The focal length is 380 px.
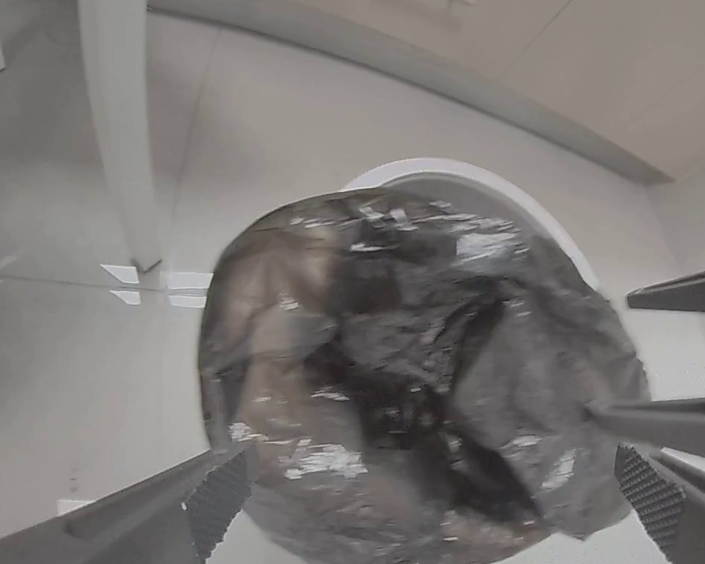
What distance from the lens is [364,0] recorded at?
0.480 metres

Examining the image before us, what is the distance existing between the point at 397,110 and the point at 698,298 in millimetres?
585

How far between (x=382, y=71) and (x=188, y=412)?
646 mm

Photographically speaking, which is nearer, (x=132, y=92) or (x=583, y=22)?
(x=132, y=92)

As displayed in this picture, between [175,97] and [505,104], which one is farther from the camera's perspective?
[505,104]

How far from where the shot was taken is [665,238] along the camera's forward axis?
0.929 meters

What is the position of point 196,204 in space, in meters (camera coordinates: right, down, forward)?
(-0.184, -0.088, 0.436)

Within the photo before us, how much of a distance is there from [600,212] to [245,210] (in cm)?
81.6

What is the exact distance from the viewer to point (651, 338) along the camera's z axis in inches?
27.13

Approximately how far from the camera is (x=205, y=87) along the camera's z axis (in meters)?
0.504

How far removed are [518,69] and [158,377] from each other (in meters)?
0.709

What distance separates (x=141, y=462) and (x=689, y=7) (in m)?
0.988

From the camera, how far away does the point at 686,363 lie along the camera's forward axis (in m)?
0.707

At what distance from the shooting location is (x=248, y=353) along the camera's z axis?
0.413ft

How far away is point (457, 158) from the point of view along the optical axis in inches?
25.62

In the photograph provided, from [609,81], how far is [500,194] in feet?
1.974

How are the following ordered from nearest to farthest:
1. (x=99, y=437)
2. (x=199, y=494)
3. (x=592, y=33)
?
1. (x=199, y=494)
2. (x=99, y=437)
3. (x=592, y=33)

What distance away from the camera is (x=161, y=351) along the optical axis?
1.185ft

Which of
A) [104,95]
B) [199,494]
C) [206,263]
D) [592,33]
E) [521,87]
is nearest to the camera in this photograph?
[199,494]

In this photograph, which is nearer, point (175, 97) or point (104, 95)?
point (104, 95)

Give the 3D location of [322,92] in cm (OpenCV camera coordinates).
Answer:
(-5.6, -30.6, 58.7)

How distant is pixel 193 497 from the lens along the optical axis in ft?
0.237

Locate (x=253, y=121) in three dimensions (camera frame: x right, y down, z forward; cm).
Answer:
(-14.3, -22.1, 51.3)
